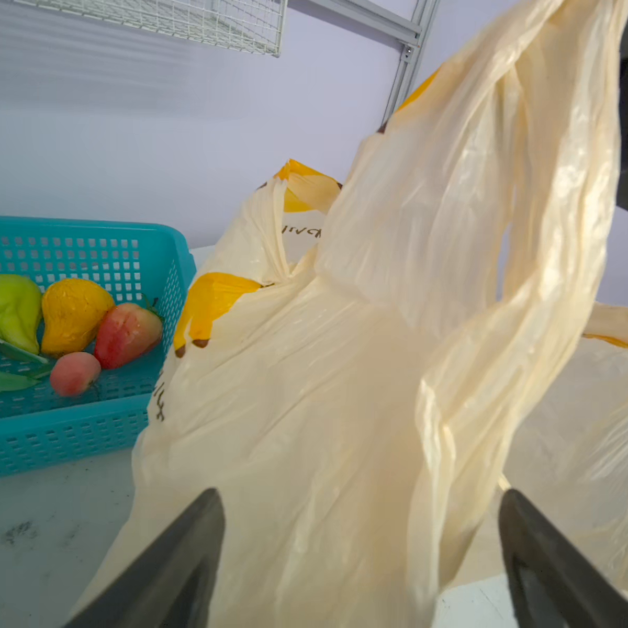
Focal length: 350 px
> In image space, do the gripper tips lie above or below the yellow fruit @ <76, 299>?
below
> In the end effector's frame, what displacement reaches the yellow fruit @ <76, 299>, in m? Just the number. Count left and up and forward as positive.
[0.309, -0.075, 0.288]
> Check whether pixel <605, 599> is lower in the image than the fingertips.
yes
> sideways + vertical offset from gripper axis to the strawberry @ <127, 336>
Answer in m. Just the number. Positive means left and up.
[0.258, -0.113]
